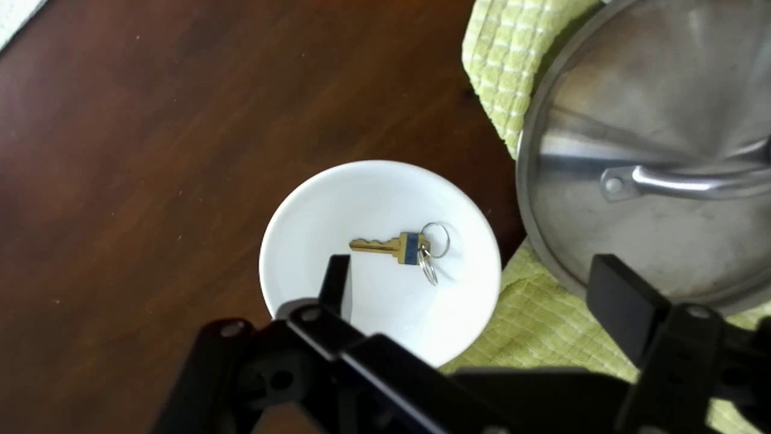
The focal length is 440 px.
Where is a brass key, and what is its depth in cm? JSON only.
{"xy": [402, 246], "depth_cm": 26.6}
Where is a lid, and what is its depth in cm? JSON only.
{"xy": [643, 167], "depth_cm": 23.0}
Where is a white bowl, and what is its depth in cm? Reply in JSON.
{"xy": [370, 199], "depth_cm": 25.7}
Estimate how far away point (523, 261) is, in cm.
26.0
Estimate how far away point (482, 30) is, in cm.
22.9
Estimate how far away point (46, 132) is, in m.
0.262
